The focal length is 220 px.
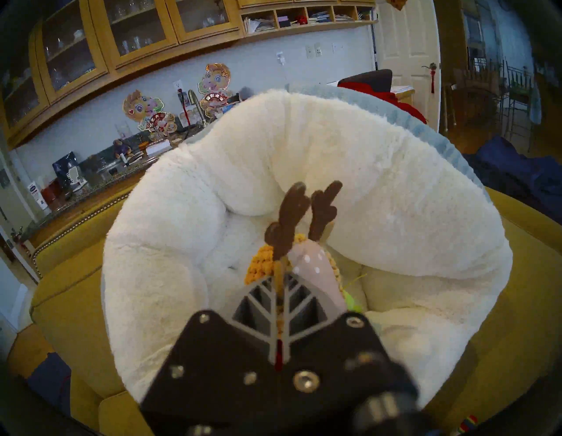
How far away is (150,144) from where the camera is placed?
4.099 feet

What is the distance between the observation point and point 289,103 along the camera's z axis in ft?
0.693

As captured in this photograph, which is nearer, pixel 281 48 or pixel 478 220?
pixel 478 220

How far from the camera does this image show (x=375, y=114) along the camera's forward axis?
0.641ft

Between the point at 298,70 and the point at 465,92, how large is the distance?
7.266ft

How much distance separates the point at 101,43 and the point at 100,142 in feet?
2.312

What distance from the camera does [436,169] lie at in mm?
195

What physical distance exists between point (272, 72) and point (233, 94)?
1.292ft

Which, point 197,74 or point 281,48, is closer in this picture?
point 197,74

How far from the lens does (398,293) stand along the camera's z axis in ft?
0.969

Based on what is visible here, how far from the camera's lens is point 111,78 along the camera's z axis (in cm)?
101.0

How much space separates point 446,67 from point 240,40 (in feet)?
8.393

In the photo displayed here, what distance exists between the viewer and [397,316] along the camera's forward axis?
0.270 m

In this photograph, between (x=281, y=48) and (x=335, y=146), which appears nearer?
(x=335, y=146)

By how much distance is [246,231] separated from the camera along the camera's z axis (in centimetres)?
38.4

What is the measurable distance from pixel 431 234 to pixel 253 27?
171.2 cm

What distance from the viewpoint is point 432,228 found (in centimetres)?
21.3

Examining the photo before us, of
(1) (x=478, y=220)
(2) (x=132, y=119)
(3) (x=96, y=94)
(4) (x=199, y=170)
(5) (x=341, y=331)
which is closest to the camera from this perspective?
(5) (x=341, y=331)

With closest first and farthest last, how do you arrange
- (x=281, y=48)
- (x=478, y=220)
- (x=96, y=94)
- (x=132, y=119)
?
(x=478, y=220)
(x=96, y=94)
(x=132, y=119)
(x=281, y=48)

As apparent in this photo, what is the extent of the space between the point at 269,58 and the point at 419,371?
2.085 meters

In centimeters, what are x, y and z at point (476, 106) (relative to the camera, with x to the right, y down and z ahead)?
(267.8, -154.9, 233.5)

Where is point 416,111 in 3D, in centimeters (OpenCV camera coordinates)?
(41.6, -33.0, 59.4)

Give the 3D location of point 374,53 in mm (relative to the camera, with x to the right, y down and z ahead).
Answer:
(1031, -1814, 2047)
